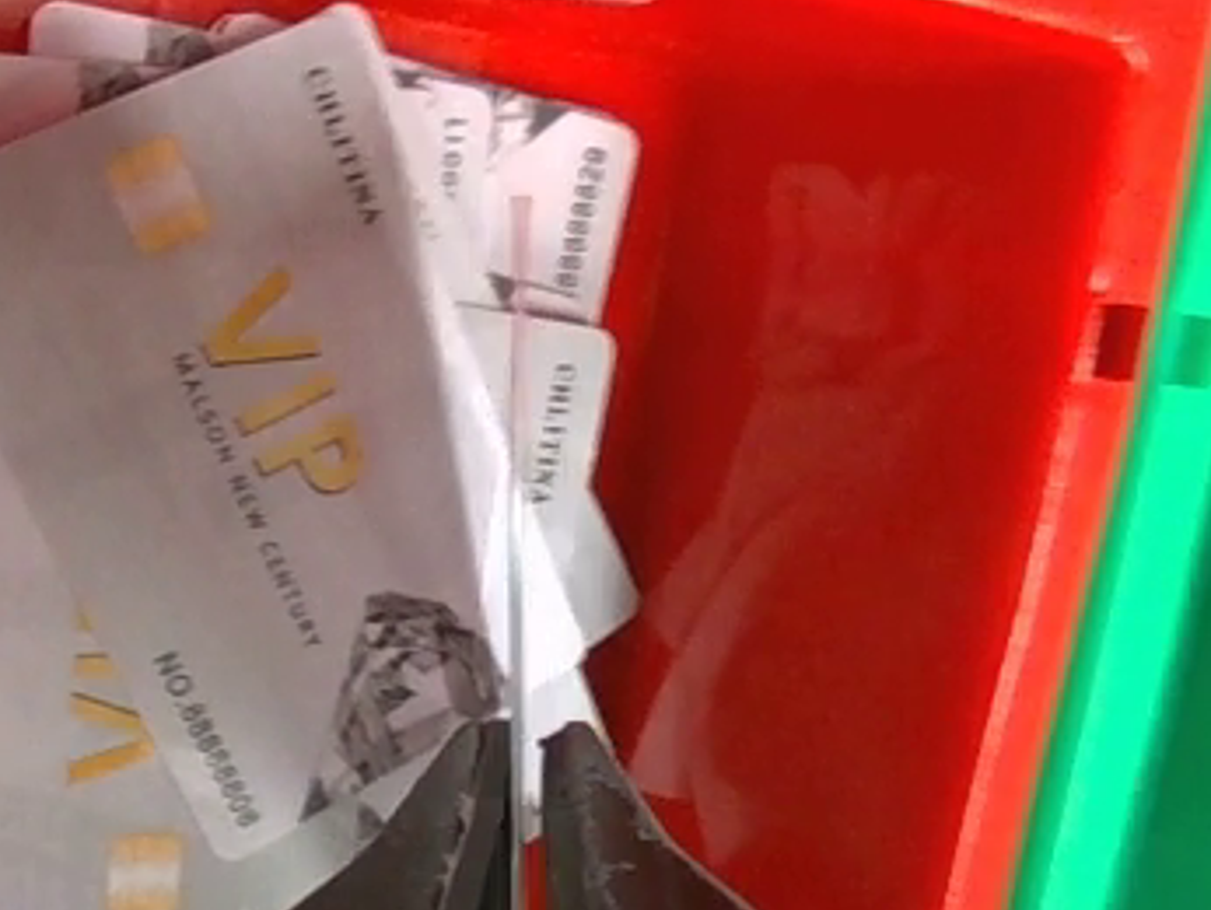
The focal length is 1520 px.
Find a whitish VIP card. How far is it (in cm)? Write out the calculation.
Pixel: (173, 274)
Edges: (47, 533), (470, 358)
Apparent size = sqrt((470 - 47)**2 + (533 - 358)**2) = 458 px
Actual size ~ 5.3 cm
Distance = focal length * actual size / apparent size = 1520 * 5.3 / 458 = 17.6 cm
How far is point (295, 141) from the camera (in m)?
0.168
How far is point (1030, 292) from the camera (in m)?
0.145
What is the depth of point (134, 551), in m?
0.172
